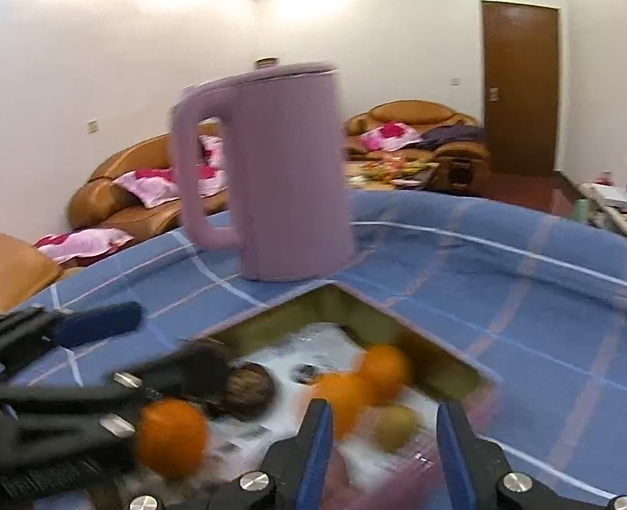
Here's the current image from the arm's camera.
The distance between the lens and the point at (542, 464) is 0.15 meters.
Ranking the point at (387, 459) and the point at (497, 19) by depth, the farther comes out as the point at (497, 19).
Depth-wise, of the point at (621, 41) and the point at (395, 57), the nearer is the point at (621, 41).
Measured from the camera, the point at (585, 266) is 0.25 meters away.
Relative to the camera, the point at (380, 85) sits at a depth of 3.93 meters.
The estimated distance from the point at (497, 19) to the point at (387, 459) is 4.50 meters.
